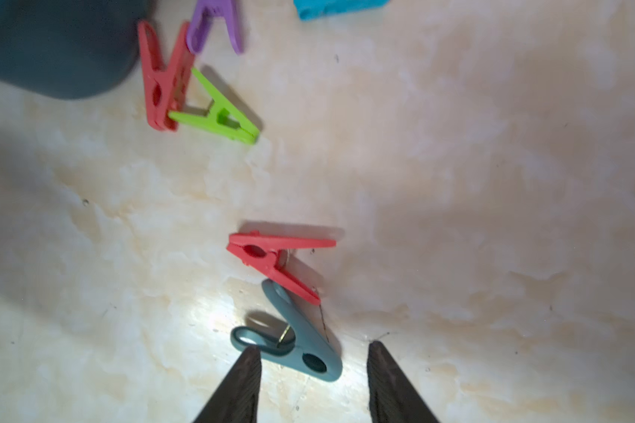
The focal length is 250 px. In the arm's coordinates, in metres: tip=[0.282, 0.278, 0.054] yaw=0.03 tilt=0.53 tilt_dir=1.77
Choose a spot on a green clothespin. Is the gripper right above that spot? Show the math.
Green clothespin: pixel (214, 122)
Spot straight below the gripper: (326, 322)
Offset right in the picture ~ -0.060 m
Offset up in the picture ~ 0.102 m
Picture right, in the arm's axes = (cos(yaw), sin(yaw)) = (cos(0.03), sin(0.03)) = (1.000, 0.030)
Picture up, in the arm's axes = (-sin(yaw), cos(yaw)) = (-0.030, 1.000)
Move = offset right * picture right + offset up * picture up = -0.060 * (1.000, 0.030) + 0.102 * (-0.030, 1.000) = (-0.063, 0.100) m
Goal = tip + move = (0.282, 0.278) + (-0.063, 0.100) = (0.219, 0.378) m
Distance to move = sqrt((-0.063)**2 + 0.100**2) = 0.118 m
Lined up (within 0.02 m)? 0.118 >= 0.02, so no
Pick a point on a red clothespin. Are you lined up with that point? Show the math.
Red clothespin: pixel (164, 81)
Spot straight below the gripper: (326, 322)
Offset right in the picture ~ -0.086 m
Offset up in the picture ~ 0.123 m
Picture right, in the arm's axes = (cos(yaw), sin(yaw)) = (cos(0.03), sin(0.03)) = (1.000, 0.030)
Picture up, in the arm's axes = (-sin(yaw), cos(yaw)) = (-0.030, 1.000)
Move = offset right * picture right + offset up * picture up = -0.086 * (1.000, 0.030) + 0.123 * (-0.030, 1.000) = (-0.090, 0.120) m
Goal = tip + move = (0.282, 0.278) + (-0.090, 0.120) = (0.192, 0.398) m
Distance to move = sqrt((-0.090)**2 + 0.120**2) = 0.150 m
Lined up (within 0.02 m)? 0.150 >= 0.02, so no
